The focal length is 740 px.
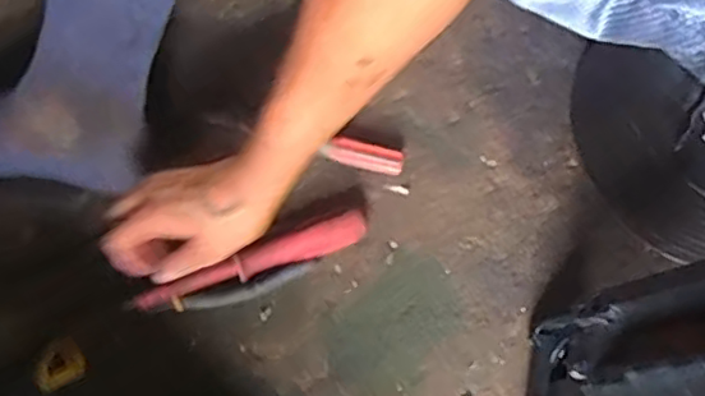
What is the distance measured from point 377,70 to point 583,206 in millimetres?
317

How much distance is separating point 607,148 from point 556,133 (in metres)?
0.048

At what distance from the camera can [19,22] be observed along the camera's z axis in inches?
27.87

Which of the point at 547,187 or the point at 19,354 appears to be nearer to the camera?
the point at 19,354

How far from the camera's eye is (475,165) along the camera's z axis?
678 mm

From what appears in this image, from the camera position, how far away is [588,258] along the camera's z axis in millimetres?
645

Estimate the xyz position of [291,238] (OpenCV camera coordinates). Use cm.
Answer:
(-5.1, 3.4, 61.8)

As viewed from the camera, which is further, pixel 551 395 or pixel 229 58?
pixel 229 58

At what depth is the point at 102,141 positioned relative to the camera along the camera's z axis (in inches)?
23.49

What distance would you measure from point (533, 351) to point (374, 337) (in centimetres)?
13.1

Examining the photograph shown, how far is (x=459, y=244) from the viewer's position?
0.649 meters

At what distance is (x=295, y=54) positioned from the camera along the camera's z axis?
0.428 metres

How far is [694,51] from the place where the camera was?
0.467m

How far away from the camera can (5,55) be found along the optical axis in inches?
26.95

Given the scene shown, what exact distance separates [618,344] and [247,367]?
0.293m

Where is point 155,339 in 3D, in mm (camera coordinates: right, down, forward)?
(-162, 116, 604)

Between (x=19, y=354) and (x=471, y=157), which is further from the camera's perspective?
(x=471, y=157)

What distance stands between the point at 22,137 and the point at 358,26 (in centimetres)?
33.4

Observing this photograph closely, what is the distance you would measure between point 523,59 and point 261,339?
14.48 inches

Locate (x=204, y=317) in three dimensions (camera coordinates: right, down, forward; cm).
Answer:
(-12.3, 9.9, 61.3)

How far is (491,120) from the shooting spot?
693mm
